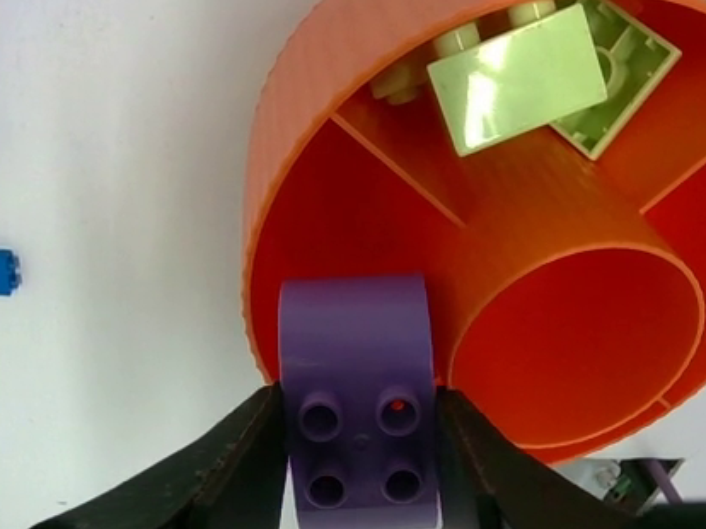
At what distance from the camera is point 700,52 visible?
0.519ft

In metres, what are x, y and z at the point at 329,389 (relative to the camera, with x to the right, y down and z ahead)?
(-0.005, 0.026, 0.138)

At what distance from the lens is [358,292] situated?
0.142 m

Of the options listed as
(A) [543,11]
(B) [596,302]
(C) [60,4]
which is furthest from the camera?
(C) [60,4]

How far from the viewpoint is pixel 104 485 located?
327 millimetres

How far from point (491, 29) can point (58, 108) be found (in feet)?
0.495

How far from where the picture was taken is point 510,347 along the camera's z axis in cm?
18.2

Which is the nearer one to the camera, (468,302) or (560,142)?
(468,302)

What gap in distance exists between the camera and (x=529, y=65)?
130 millimetres

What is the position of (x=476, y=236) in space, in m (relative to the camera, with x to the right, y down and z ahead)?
(0.028, -0.006, 0.148)

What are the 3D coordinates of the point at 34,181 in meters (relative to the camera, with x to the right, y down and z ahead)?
(-0.108, -0.028, 0.236)

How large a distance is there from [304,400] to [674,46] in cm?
12.1

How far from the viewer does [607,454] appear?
1.168 feet

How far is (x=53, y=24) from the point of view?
209 millimetres

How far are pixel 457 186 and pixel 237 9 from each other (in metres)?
0.101

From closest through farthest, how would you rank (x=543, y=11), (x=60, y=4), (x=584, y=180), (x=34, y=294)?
(x=543, y=11)
(x=584, y=180)
(x=60, y=4)
(x=34, y=294)

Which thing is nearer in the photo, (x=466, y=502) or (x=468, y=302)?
(x=466, y=502)

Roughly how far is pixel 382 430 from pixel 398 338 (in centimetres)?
2.1

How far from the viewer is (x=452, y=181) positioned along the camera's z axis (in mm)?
158

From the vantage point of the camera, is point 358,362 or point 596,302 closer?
point 358,362

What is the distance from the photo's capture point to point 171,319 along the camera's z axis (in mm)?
275

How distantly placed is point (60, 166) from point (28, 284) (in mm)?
53

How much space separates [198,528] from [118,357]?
0.715 ft
